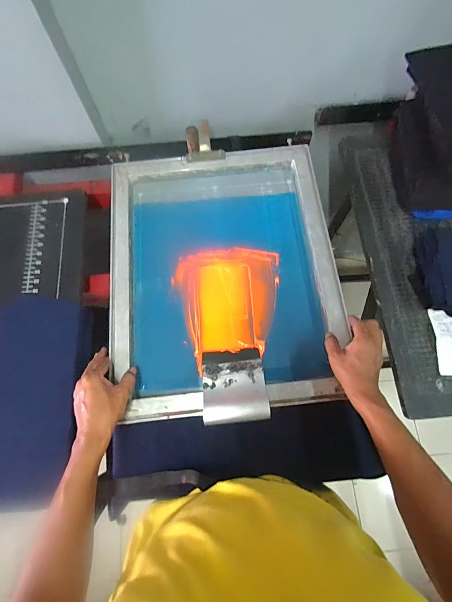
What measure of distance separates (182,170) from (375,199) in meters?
0.401

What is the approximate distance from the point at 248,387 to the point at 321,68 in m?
0.670

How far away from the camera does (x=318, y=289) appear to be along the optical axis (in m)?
0.578

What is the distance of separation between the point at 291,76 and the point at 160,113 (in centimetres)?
30.6

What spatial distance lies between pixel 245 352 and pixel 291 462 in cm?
19.2

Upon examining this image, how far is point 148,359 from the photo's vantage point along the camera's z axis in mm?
556

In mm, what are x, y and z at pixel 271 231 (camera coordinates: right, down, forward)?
(93, -141, 637)

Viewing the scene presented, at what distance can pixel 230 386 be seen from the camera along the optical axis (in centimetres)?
50.5

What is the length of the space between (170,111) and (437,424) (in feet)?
4.431

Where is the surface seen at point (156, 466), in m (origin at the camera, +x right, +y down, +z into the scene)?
(-0.111, 0.264, 0.500)

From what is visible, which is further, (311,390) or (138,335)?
(138,335)

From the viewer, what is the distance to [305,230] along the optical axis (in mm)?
612

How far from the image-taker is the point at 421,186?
58.8cm

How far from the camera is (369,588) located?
229mm

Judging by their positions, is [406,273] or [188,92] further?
[188,92]

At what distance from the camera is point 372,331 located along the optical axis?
49.7 centimetres

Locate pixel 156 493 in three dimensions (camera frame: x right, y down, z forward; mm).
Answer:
(-109, 303, 493)

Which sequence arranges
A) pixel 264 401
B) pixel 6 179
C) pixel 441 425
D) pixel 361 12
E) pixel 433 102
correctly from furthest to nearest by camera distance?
pixel 441 425 > pixel 6 179 > pixel 361 12 > pixel 433 102 > pixel 264 401

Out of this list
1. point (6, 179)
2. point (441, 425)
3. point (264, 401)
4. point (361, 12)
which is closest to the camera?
point (264, 401)

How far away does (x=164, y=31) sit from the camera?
2.094 ft

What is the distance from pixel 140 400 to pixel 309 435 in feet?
0.940

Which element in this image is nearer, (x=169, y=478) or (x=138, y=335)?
(x=169, y=478)

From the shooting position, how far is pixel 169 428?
0.507 metres
